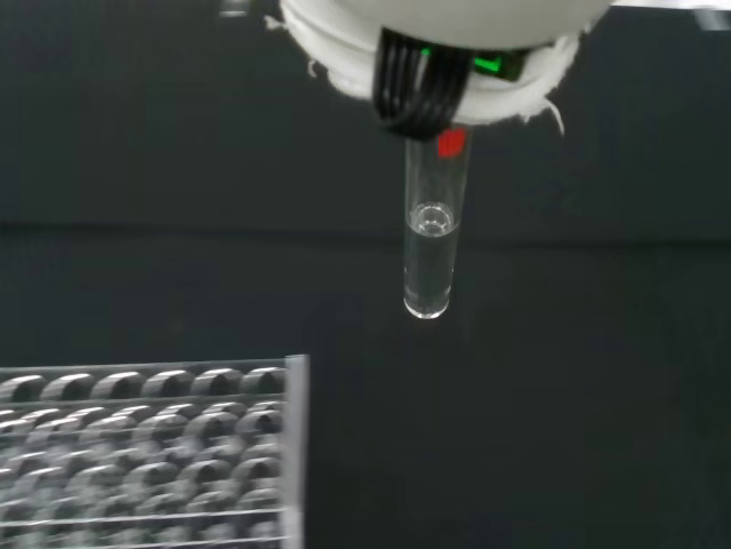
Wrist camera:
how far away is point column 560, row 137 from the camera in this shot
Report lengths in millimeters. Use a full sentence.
Point column 560, row 137 sits 605 mm from the camera.
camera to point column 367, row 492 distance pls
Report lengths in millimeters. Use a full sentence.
The camera is separated from point column 367, row 492 by 391 mm.
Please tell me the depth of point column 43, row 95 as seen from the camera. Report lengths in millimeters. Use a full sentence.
Point column 43, row 95 appears at a camera distance of 604 mm.
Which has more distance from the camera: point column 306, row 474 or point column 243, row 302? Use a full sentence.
From the camera's viewpoint, the farther of point column 243, row 302 and point column 306, row 474 is point column 243, row 302.
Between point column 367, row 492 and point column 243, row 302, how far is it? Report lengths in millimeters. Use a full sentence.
Going straight from point column 243, row 302 to point column 367, row 492 covers 155 mm.
